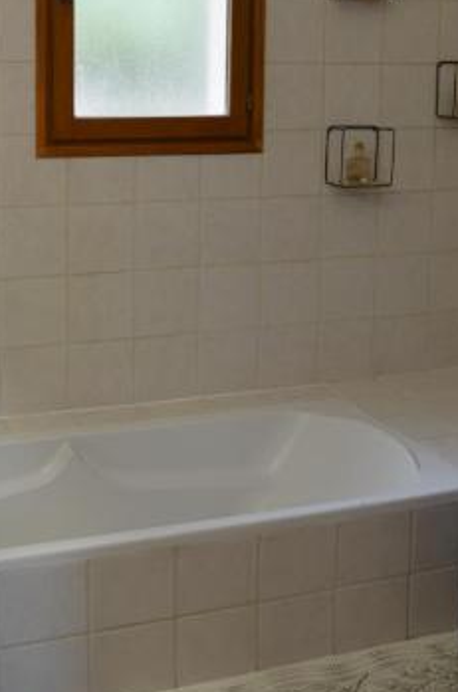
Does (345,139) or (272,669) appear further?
(345,139)

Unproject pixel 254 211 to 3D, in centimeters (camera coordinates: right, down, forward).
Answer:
(8, -41, 335)

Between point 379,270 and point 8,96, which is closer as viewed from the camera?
point 8,96

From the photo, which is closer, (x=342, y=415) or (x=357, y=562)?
(x=357, y=562)

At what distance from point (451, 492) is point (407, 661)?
40 centimetres

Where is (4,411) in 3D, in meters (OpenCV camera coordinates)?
(-0.63, 0.18, 3.18)

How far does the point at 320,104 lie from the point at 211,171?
41cm

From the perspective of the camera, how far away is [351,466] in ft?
10.5

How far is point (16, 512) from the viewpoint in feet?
9.88

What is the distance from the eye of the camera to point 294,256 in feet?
11.3

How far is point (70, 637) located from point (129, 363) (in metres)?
0.98

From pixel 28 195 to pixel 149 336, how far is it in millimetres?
556

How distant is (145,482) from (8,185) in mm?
907

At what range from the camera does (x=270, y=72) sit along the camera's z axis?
128 inches

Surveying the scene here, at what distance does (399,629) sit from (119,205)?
4.41ft

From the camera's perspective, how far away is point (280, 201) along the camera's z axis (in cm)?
337

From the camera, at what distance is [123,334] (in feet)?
10.7

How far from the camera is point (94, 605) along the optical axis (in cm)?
249

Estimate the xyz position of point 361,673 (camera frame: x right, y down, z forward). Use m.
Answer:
(0.30, 0.74, 2.71)

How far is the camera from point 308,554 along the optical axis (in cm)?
266

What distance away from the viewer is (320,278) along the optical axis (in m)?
3.48
